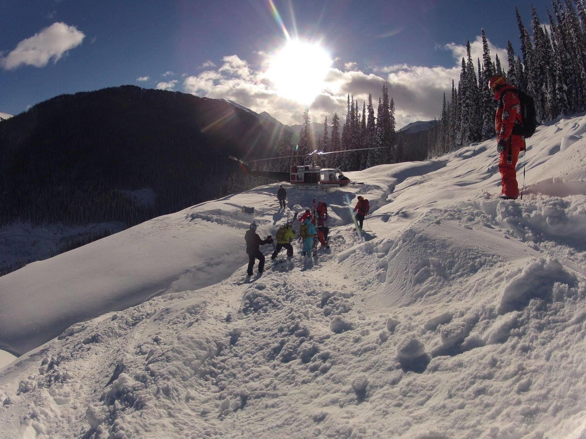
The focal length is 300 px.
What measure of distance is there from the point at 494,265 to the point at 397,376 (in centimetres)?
246

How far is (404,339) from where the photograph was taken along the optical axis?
4.21m

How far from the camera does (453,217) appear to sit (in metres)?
6.57

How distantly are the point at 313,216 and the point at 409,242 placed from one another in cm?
953

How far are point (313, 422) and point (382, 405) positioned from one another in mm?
857

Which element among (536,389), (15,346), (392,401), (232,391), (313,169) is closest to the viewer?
(536,389)

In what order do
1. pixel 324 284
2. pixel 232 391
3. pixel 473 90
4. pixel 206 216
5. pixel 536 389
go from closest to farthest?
pixel 536 389, pixel 232 391, pixel 324 284, pixel 206 216, pixel 473 90

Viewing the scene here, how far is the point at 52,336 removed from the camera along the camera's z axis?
8.63 metres

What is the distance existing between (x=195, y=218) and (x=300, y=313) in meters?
12.8

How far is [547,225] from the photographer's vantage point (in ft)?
18.5

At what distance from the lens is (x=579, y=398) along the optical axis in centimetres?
262

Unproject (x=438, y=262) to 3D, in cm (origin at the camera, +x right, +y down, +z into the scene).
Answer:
(263, 78, 548)

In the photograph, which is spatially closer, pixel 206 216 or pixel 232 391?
pixel 232 391

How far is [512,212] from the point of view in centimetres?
616

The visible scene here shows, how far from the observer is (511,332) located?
3.53 m

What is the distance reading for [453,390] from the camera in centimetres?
328

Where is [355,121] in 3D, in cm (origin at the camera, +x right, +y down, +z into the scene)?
(1250, -1975, 6084)

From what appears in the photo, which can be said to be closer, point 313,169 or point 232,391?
point 232,391

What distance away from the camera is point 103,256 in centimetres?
1270

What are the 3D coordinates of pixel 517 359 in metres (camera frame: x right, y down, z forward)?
(2.42, 1.51, 3.26)

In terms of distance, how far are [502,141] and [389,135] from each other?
48814 mm

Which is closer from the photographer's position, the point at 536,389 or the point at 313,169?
the point at 536,389

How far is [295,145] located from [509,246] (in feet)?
199
